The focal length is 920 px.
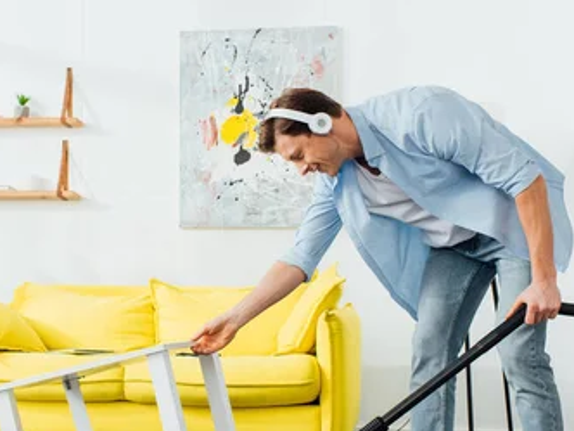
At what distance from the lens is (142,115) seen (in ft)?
13.5

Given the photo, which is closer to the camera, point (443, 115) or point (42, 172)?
point (443, 115)

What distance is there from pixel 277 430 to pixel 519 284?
1178 millimetres

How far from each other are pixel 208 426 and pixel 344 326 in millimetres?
561

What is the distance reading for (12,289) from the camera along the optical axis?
4.11 meters

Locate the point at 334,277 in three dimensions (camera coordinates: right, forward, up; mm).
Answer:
(165, 3237, -218)

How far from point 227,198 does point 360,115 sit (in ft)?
6.59

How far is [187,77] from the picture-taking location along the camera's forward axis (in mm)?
4092

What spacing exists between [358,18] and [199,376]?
1.87 m

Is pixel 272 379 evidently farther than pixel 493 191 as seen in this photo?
Yes

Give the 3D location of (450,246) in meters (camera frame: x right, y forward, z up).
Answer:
(0.39, 2.22, -0.07)

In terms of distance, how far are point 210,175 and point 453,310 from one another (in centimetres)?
200

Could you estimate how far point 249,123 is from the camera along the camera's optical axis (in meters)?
4.04

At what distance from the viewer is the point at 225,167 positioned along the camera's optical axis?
4038 millimetres

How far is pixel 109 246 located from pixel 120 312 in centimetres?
57

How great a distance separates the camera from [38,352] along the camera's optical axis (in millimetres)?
3280

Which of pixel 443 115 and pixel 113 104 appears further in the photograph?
pixel 113 104

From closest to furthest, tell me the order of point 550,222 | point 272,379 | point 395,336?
point 550,222, point 272,379, point 395,336

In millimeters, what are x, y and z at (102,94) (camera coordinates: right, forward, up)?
(-835, 4157, 549)

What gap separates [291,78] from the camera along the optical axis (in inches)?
159

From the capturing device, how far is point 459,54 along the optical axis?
158 inches

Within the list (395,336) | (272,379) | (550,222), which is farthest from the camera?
(395,336)

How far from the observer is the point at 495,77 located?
3992 millimetres
